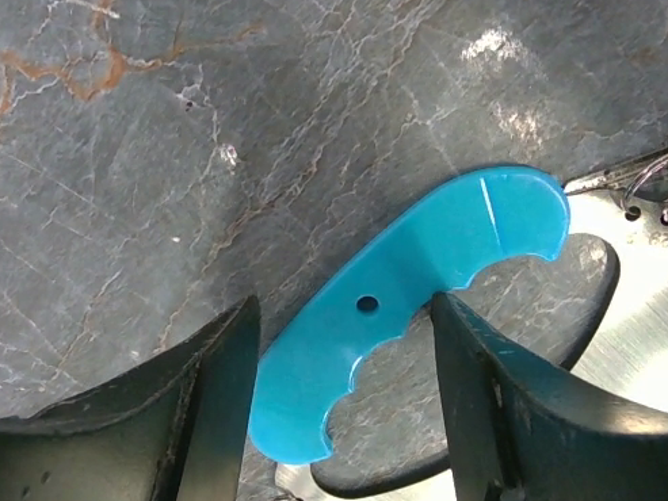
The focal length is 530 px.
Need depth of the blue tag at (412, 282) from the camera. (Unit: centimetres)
It's about 14.5 centimetres away.
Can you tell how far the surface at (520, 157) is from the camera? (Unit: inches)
That's 5.3 inches.
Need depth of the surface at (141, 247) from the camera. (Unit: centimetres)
Roughly 14.7 centimetres.
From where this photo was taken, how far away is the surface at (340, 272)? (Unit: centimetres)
14.6 centimetres or so.
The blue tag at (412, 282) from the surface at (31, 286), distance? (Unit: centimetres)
About 10.7 centimetres apart.
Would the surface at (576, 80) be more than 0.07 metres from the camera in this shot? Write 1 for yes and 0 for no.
1
